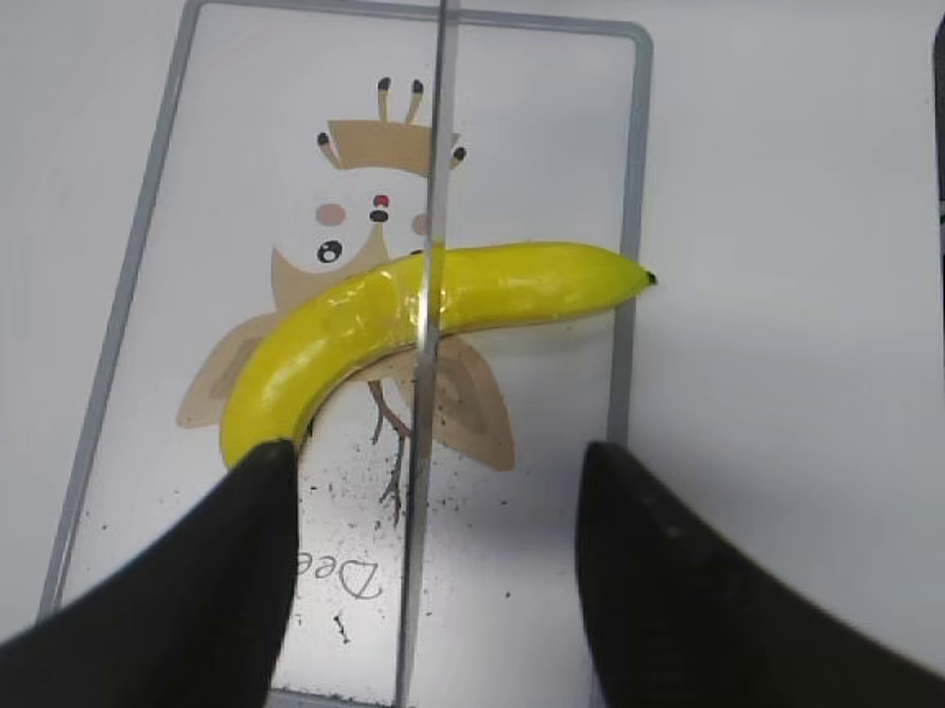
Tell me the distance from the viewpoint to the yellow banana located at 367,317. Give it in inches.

12.3

